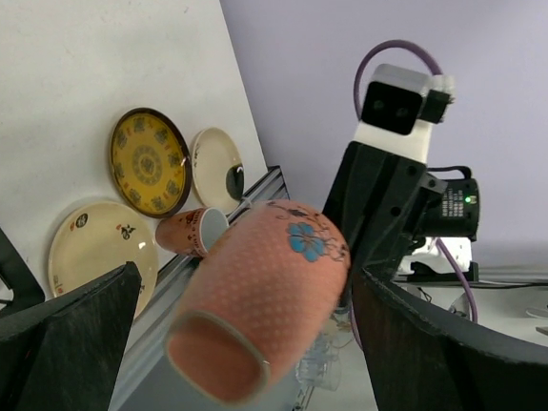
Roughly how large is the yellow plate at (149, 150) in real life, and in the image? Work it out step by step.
Actual span ≈ 14.9 cm
Edges: (144, 108), (156, 217)
Apparent span = √((156 - 144)² + (217 - 108)²) = 110 px
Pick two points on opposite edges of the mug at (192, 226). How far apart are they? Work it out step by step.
Actual span ≈ 5.9 cm
Edges: (192, 211), (192, 255)
Apparent span = 255 - 211 = 44 px
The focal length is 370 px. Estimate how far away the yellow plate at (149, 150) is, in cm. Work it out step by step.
Depth = focal length × actual span / apparent span = 370 × 14.9 / 110 = 50.1 cm
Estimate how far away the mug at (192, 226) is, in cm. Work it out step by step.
Depth = focal length × actual span / apparent span = 370 × 5.9 / 44 = 49.6 cm
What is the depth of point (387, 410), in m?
0.107
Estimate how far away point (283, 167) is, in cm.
88.5
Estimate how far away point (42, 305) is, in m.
0.100
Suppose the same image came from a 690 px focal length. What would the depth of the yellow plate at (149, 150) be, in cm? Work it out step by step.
Depth = focal length × actual span / apparent span = 690 × 14.9 / 110 = 93.5 cm
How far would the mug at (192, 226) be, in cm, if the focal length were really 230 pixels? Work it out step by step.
Depth = focal length × actual span / apparent span = 230 × 5.9 / 44 = 30.8 cm
